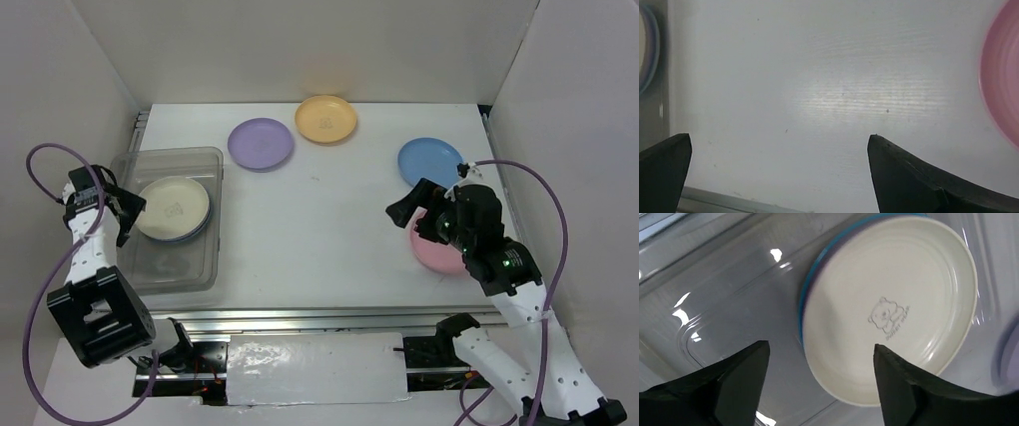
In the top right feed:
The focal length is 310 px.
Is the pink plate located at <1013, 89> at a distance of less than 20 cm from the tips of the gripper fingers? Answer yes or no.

no

